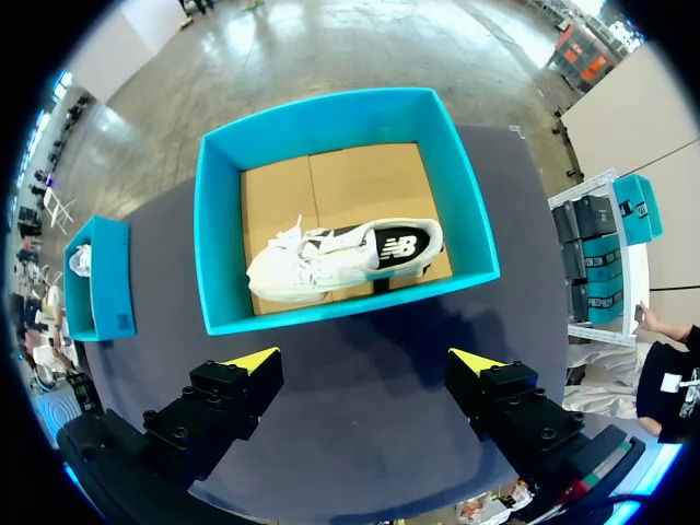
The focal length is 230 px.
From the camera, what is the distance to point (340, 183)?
38.8 centimetres

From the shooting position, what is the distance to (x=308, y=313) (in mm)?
243

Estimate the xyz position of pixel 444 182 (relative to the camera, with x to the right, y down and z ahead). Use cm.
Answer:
(12.7, -13.9, 33.5)

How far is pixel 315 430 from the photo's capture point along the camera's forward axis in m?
0.358

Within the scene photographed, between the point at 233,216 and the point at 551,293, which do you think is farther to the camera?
the point at 551,293

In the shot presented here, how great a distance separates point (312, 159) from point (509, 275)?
0.442 metres

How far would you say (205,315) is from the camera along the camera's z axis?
233mm

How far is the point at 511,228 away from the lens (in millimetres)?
401

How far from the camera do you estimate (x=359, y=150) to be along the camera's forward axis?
0.393 meters

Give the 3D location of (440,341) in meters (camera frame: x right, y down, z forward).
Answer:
(0.133, 0.129, 0.379)

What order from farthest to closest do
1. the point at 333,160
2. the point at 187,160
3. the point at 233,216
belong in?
the point at 187,160, the point at 333,160, the point at 233,216

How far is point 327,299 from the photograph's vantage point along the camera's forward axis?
37.4cm

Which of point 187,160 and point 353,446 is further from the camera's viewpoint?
point 187,160

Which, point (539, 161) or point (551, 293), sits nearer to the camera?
point (551, 293)

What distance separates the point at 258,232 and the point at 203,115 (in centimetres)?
187.4

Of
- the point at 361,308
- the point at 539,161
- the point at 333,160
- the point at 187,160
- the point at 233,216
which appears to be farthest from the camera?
the point at 539,161

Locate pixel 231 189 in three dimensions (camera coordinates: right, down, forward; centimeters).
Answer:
(-23.9, -14.1, 34.3)

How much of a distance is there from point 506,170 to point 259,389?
22.14 inches

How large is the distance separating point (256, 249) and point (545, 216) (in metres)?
0.620

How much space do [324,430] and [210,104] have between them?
2289 millimetres

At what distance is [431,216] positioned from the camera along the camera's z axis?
39.0 centimetres

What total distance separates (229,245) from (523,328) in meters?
0.573

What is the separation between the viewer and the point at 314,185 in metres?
0.386
